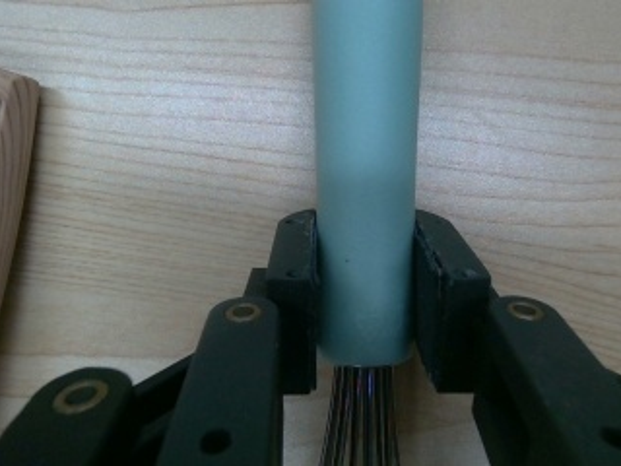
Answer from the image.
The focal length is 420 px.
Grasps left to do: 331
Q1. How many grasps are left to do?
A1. 331 grasps

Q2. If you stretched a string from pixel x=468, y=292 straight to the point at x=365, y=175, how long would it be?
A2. 1.1in.

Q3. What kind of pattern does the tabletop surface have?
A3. Light wood grain

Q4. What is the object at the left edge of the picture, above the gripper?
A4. A piece of brown wood

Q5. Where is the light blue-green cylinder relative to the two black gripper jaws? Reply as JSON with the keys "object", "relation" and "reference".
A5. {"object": "light blue-green cylinder", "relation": "between", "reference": "two black gripper jaws"}

